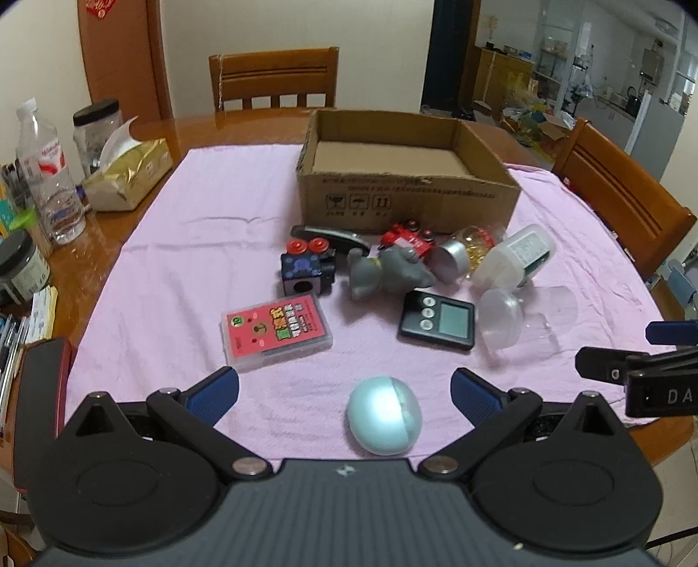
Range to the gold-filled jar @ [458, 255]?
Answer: About 29 centimetres
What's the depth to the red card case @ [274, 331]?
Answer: About 26 centimetres
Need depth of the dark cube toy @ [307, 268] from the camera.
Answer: About 28 centimetres
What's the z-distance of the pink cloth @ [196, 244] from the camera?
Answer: About 34 centimetres
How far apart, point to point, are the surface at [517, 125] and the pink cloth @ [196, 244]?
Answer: About 374 centimetres
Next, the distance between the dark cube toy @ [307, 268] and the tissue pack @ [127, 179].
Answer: About 31 centimetres
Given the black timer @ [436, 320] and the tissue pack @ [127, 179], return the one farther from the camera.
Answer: The tissue pack
